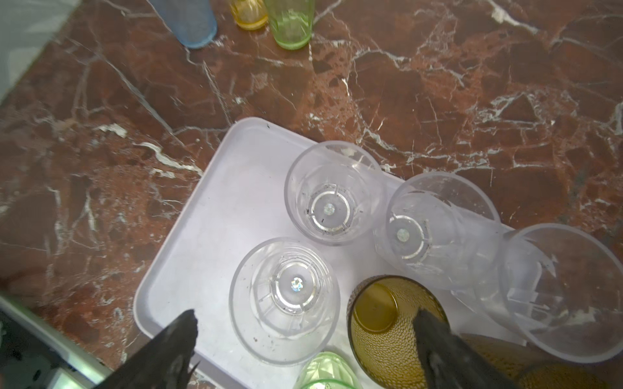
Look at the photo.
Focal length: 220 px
Do you think the surface at 238,361 or the surface at 480,140 is closer to the camera?
surface at 238,361
How far does the surface at 241,206 lie from the point of view of this shot, in millimeters? No need to be exact. Number only.
279
Range to the surface at 474,320, in millimeters? No need to be exact. Number only.
228
Depth estimate for the surface at 550,115, please. Use millimeters. No need to be exact. Number only.
276
Give me the depth of the surface at 74,173. Use millimeters. No need to be exact. Number only.
315
